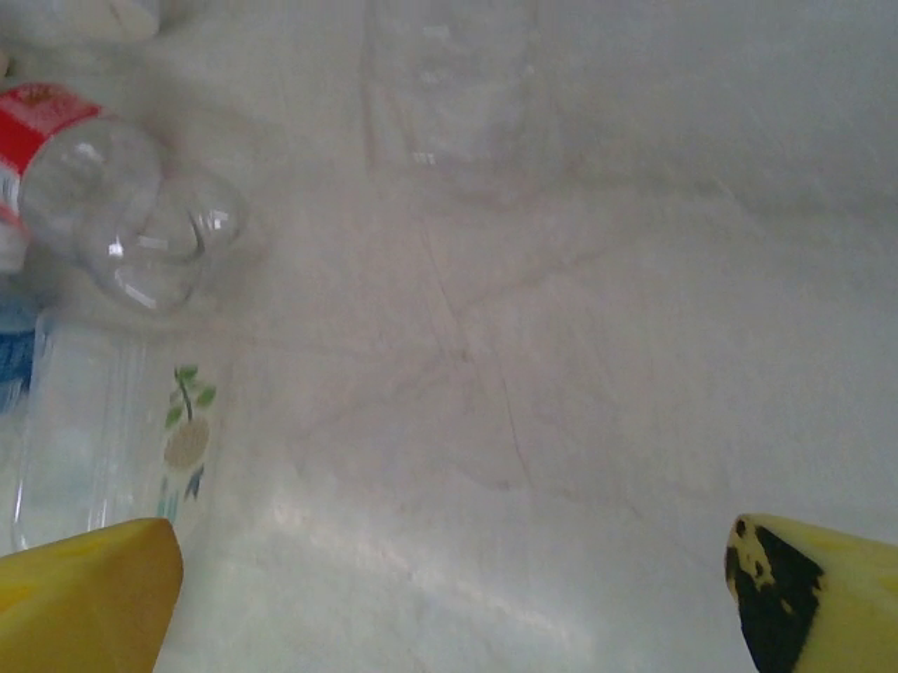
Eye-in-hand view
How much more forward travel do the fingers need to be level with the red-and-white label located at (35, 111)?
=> Around 15.1 centimeters forward.
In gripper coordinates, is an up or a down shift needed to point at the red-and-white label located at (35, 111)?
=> The gripper should go up.
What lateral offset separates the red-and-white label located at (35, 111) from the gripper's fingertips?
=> From here, 15.4 centimeters to the left.
